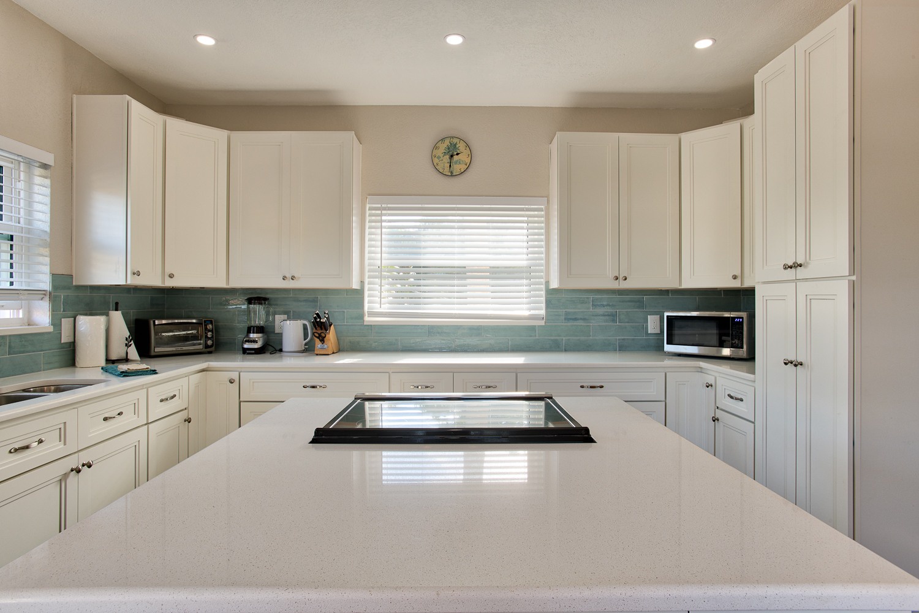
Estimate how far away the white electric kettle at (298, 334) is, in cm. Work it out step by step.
Opposite edges: (297, 319), (297, 353)
Physical size ≈ 22.5 cm
Apparent size = 353 - 319 = 34 px
Focal length ≈ 470 px
Distance = focal length × physical size / apparent size = 470 × 22.5 / 34 = 311.0 cm
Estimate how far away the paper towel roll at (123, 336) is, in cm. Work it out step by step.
Opposite edges: (119, 310), (119, 360)
Physical size ≈ 28.0 cm
Apparent size = 360 - 310 = 50 px
Distance = focal length × physical size / apparent size = 470 × 28.0 / 50 = 263.2 cm
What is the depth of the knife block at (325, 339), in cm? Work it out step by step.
Opposite edges: (331, 324), (331, 354)
Physical size ≈ 19.9 cm
Apparent size = 354 - 324 = 30 px
Distance = focal length × physical size / apparent size = 470 × 19.9 / 30 = 311.8 cm
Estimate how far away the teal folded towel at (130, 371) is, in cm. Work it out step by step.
Opposite edges: (101, 370), (157, 370)
Physical size ≈ 26.8 cm
Apparent size = 157 - 101 = 56 px
Distance = focal length × physical size / apparent size = 470 × 26.8 / 56 = 224.9 cm
